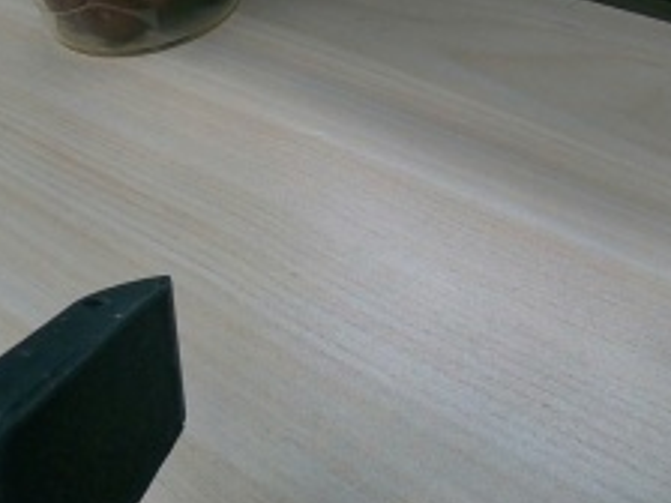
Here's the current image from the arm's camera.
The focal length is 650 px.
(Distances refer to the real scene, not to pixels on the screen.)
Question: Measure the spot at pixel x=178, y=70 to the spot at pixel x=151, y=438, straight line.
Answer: 153 millimetres

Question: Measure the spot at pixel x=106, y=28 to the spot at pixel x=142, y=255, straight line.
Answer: 89 millimetres

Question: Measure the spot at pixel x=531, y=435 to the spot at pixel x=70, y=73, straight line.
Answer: 177 millimetres

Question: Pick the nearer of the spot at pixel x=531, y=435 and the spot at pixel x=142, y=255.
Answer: the spot at pixel x=531, y=435

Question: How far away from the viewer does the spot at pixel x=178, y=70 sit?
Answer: 209 millimetres

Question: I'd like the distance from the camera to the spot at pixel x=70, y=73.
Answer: 214 millimetres

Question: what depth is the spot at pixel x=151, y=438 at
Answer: 80 millimetres

